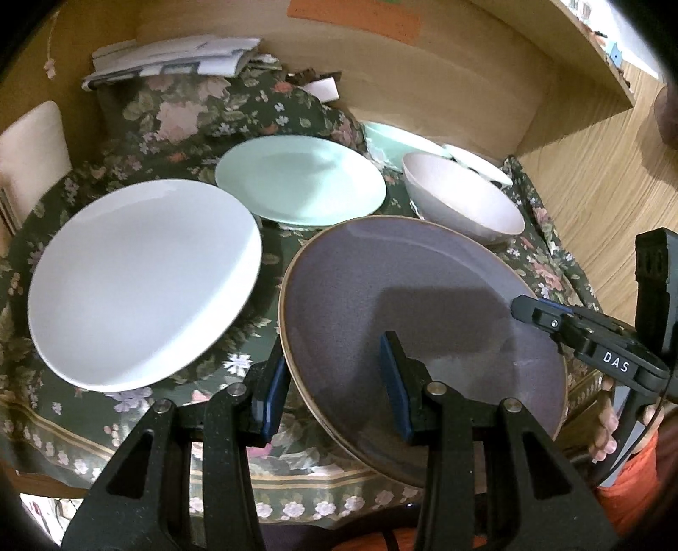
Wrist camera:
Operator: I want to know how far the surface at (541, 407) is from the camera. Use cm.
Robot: It's 11 cm away.
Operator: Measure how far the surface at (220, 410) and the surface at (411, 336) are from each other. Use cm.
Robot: 11 cm or so.
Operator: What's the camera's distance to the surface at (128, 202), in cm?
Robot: Close to 17 cm.
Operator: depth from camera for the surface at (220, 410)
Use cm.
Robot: I'd say 6 cm.
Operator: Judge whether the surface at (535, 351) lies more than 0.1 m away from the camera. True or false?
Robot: true
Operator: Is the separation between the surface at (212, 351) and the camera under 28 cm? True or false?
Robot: true
